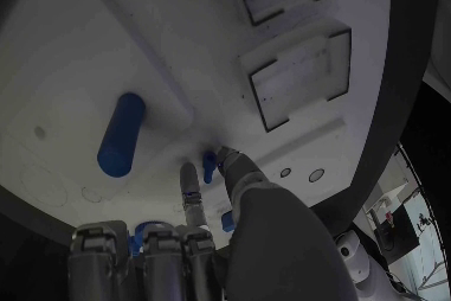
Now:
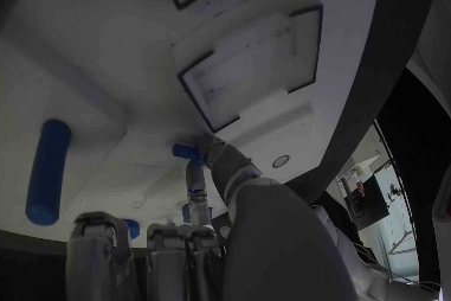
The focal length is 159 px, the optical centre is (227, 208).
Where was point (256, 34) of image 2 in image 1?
[300, 54]
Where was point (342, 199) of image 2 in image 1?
[371, 232]
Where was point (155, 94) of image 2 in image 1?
[219, 95]
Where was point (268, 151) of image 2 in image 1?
[305, 162]
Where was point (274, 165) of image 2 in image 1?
[310, 178]
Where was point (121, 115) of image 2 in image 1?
[190, 107]
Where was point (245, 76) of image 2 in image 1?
[291, 89]
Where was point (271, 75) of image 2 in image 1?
[312, 87]
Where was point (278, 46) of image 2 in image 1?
[316, 64]
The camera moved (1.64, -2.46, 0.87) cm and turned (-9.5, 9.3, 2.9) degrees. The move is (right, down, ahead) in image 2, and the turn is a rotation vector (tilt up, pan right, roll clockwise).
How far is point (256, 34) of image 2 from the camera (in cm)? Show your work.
Match in image 1: (300, 54)
Lens distortion: too large to triangulate
Estimated depth ≈ 6.3 cm
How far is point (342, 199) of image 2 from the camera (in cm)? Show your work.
Match in image 1: (371, 232)
Lens distortion: too large to triangulate
Estimated depth ≈ 138.5 cm
